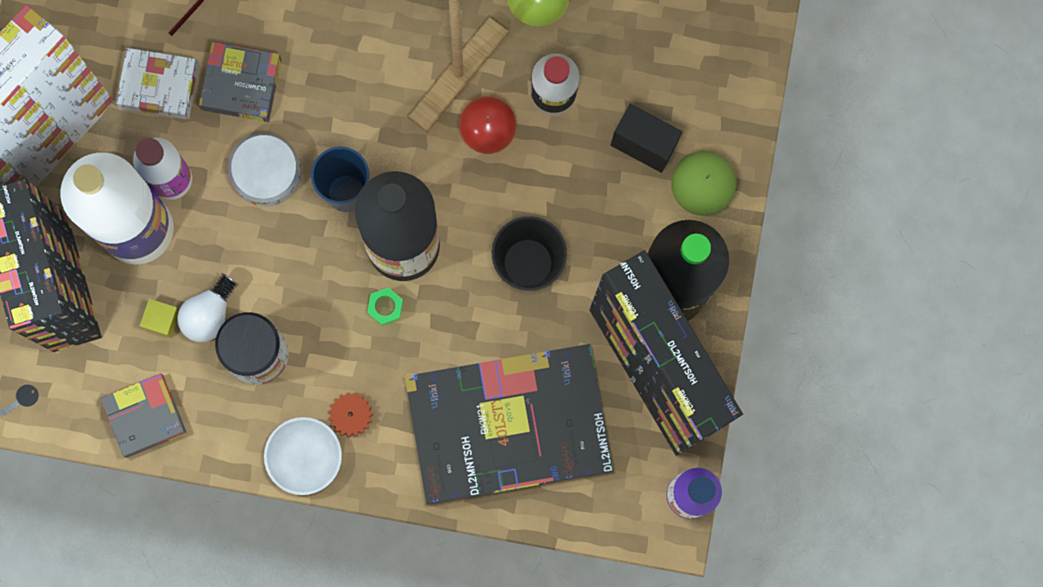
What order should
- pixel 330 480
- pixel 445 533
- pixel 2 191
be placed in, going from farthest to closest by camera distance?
pixel 445 533, pixel 330 480, pixel 2 191

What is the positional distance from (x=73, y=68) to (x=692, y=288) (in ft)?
2.395

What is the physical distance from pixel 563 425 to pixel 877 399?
3.149ft

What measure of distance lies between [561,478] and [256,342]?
0.392 metres

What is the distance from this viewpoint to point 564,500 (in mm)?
2428

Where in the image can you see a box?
[143, 415]

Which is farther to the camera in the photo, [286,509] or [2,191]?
[286,509]

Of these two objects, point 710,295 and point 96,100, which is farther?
point 96,100

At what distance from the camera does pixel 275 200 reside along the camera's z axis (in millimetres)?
2441

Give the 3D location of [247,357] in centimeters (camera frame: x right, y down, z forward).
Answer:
(-31.3, 7.3, 233.5)

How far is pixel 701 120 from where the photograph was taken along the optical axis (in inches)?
98.24

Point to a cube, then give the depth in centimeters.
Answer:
(160, 318), 241.6 centimeters

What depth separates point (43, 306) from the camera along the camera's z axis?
2217mm

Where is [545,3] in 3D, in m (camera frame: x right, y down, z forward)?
(0.029, -0.346, 2.445)

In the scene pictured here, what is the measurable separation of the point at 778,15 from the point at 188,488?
4.107ft

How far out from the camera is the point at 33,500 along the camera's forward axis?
318.2 cm

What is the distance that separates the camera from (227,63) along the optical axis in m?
2.466

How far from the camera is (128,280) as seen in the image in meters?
2.456

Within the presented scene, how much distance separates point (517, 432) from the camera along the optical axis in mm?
2412
